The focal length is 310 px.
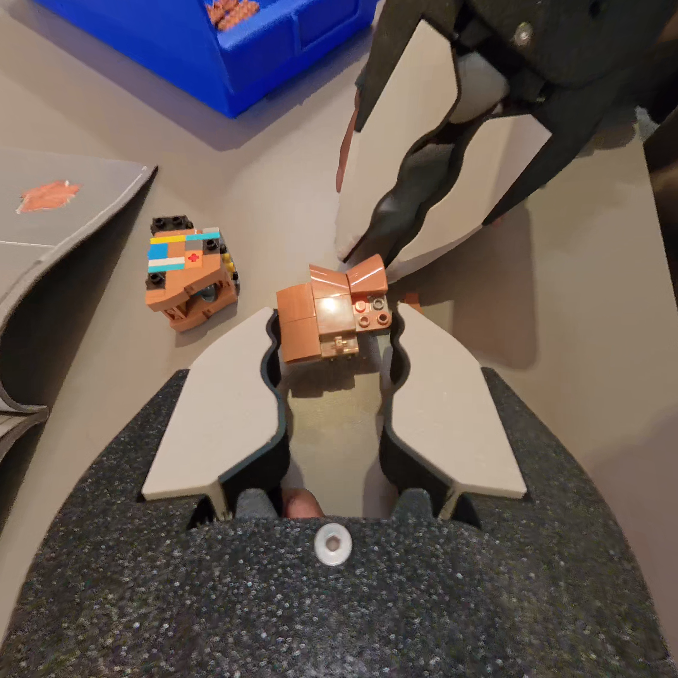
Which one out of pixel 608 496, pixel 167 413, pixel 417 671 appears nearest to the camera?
pixel 417 671

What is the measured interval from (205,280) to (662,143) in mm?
333

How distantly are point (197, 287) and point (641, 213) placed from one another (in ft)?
0.946

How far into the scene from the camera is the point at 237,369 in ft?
0.300

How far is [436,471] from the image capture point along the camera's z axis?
65mm

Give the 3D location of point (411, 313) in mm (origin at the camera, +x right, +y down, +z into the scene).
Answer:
(27, -10, 118)

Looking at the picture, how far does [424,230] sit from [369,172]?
3.5 centimetres

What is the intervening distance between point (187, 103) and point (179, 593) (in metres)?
0.300

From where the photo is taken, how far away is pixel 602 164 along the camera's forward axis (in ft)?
0.755

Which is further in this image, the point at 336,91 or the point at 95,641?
the point at 336,91

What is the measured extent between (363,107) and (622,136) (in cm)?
25.4

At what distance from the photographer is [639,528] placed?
143 millimetres

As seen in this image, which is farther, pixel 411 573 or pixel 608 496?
pixel 608 496

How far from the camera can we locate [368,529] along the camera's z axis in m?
0.053

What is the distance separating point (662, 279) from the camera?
0.194 meters

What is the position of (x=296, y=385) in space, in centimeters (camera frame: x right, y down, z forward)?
(-2.2, 2.3, 15.9)

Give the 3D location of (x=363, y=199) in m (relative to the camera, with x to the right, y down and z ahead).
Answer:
(0.010, -0.062, 0.137)

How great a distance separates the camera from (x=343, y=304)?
0.131 m

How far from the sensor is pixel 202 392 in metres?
0.084

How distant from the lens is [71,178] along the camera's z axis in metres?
0.190

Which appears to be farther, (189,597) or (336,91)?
(336,91)

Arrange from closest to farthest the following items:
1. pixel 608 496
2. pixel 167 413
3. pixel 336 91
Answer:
pixel 167 413 < pixel 608 496 < pixel 336 91

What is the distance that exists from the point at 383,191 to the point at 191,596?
142mm
